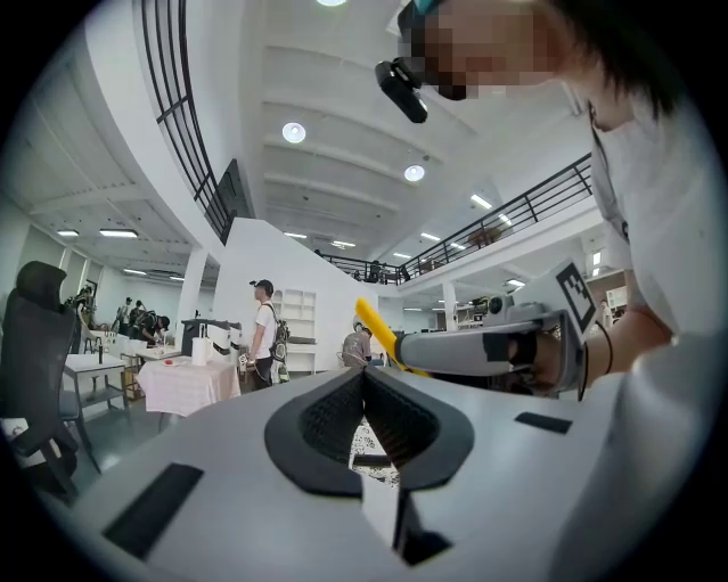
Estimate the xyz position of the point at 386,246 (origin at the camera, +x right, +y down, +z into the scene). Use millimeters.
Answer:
(1087, -2124, 7981)

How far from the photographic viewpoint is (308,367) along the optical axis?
126.45 inches

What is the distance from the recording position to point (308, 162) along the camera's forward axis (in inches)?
167.00

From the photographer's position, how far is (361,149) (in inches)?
156.73

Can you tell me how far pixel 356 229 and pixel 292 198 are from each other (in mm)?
2922

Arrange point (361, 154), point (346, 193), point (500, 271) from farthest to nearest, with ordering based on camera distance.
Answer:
point (346, 193) → point (361, 154) → point (500, 271)

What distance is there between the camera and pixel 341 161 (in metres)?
4.295

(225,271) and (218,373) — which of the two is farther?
(225,271)

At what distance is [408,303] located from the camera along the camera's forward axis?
301.67 inches

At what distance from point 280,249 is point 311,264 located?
0.785 meters

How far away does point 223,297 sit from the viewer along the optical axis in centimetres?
289.2

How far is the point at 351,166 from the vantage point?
450.7 cm

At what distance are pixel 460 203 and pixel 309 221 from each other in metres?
5.915

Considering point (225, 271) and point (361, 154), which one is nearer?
point (225, 271)

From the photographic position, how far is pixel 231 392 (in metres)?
1.219

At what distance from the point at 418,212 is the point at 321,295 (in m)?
4.938

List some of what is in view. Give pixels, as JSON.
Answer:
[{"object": "knife", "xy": [374, 329]}]

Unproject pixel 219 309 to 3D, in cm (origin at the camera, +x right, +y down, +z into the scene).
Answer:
(-285.4, 36.9, 279.1)
